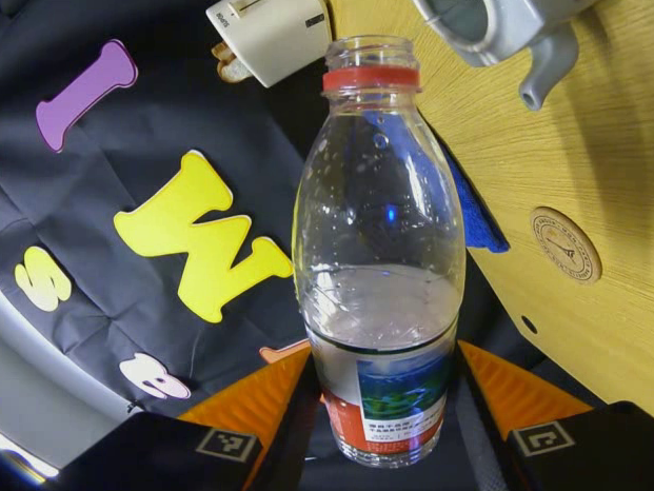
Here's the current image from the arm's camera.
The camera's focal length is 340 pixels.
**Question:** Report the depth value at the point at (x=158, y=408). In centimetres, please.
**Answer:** 93.1 cm

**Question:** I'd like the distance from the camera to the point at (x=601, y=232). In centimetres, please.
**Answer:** 16.6 cm

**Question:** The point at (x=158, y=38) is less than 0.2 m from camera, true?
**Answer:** no

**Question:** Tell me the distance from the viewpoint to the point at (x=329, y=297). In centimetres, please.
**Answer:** 9.8 cm

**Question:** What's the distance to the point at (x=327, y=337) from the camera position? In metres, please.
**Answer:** 0.103 m

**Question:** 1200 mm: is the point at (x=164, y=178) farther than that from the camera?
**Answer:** no

